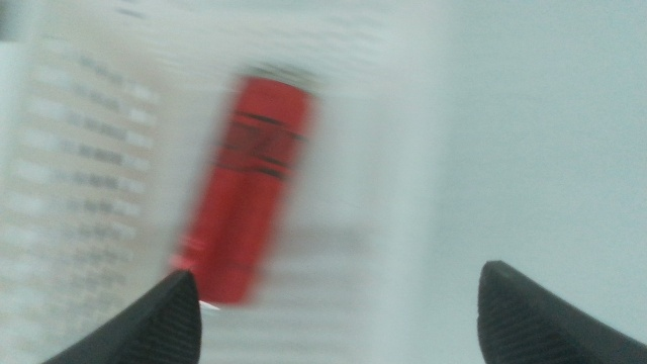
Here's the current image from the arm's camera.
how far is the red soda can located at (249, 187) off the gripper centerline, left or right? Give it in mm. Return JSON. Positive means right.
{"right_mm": -48}
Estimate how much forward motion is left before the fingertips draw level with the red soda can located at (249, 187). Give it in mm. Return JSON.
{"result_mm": 151}
